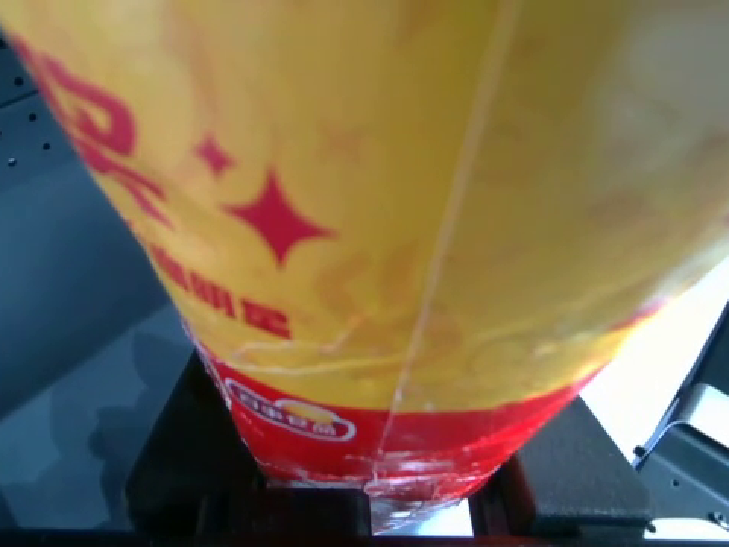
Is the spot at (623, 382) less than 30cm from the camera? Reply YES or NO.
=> NO.
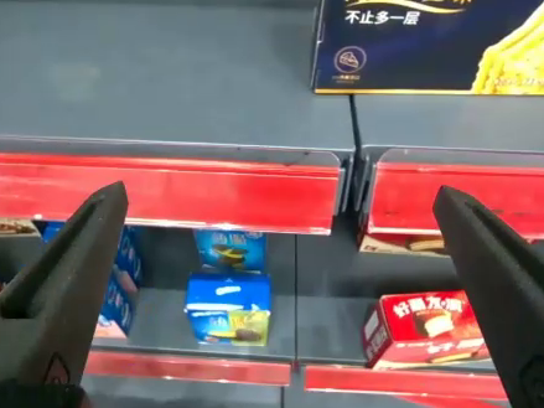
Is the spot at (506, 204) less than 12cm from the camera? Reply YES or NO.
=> NO.
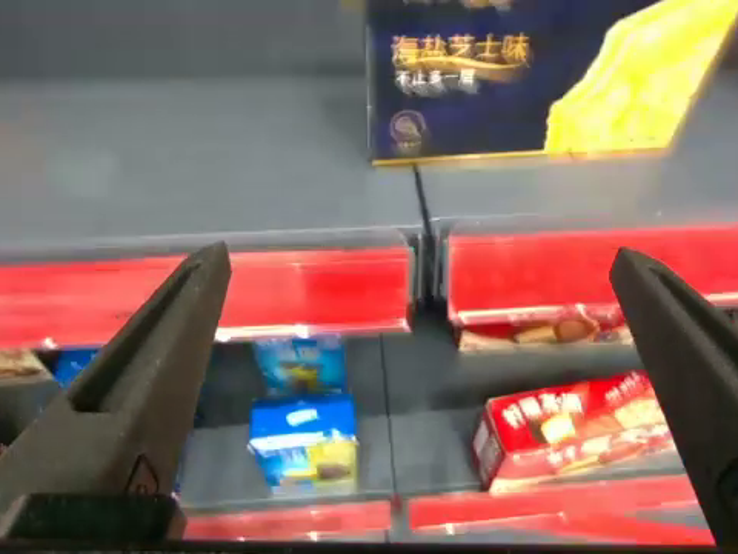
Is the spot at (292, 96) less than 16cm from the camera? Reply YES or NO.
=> NO.
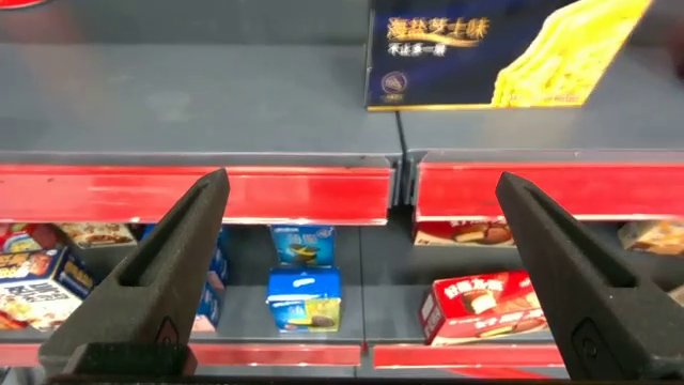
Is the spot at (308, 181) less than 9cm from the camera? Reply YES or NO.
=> NO.
